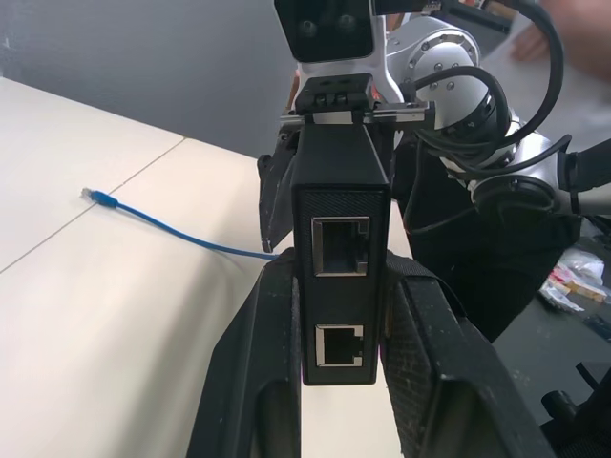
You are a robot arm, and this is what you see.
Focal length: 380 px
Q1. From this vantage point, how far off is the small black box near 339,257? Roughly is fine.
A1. 0.08 m

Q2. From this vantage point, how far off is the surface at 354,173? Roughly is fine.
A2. 0.08 m

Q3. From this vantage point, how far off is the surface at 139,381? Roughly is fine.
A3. 0.25 m

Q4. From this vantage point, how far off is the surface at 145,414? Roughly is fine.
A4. 0.24 m

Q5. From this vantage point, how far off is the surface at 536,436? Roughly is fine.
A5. 0.05 m

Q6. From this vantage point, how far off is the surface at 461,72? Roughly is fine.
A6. 0.23 m

